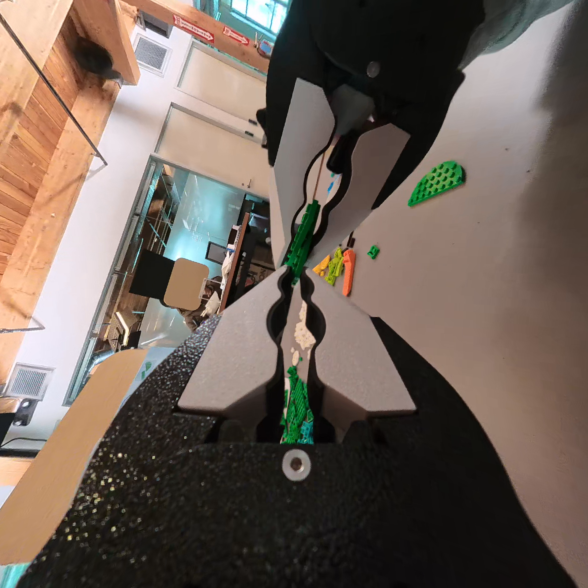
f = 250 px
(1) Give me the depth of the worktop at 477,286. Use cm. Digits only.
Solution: 17.8
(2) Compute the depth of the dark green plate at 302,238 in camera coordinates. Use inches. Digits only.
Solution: 5.9
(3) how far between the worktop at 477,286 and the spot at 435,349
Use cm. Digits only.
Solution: 5.7
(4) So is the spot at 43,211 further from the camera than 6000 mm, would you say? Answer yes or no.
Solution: No.
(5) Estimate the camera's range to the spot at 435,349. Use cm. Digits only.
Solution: 19.8
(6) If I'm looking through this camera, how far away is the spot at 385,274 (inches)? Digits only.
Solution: 11.2
